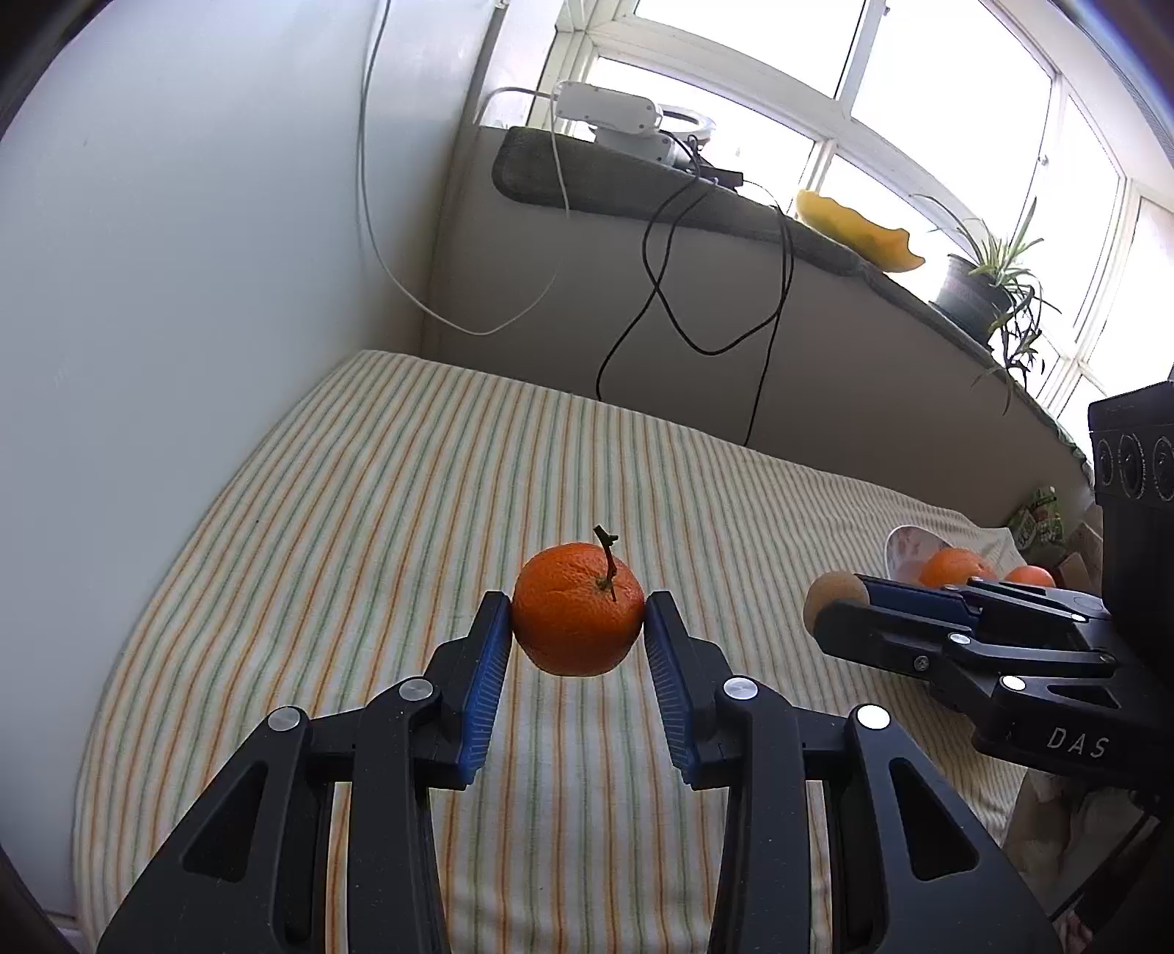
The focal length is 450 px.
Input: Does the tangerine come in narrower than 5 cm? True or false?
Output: True
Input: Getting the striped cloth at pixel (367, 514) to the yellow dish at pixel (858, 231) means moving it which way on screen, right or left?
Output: Right
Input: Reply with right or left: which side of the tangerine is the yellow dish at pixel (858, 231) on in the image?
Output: Right
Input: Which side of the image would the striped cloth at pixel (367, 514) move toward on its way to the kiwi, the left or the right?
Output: Right
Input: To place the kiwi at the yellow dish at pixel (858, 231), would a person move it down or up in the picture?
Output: Up
